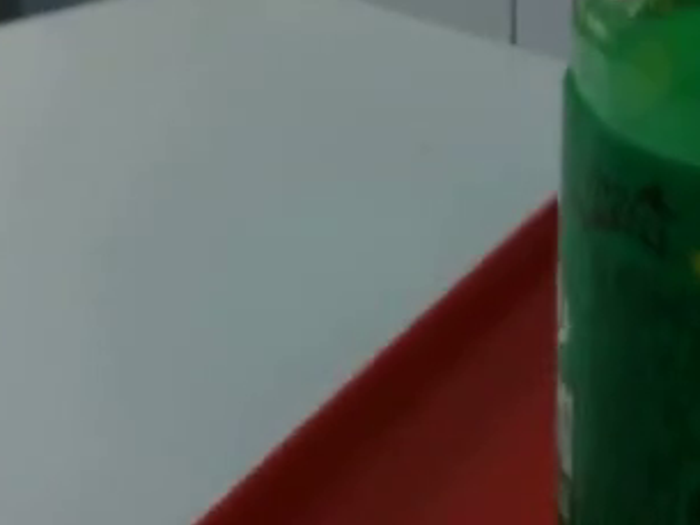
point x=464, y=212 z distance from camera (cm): 48.6
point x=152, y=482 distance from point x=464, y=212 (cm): 17.9
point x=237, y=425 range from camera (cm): 37.0
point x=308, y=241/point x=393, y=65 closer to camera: point x=308, y=241
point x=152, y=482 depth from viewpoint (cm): 34.9
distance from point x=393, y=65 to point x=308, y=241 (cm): 17.9
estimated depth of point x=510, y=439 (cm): 35.5
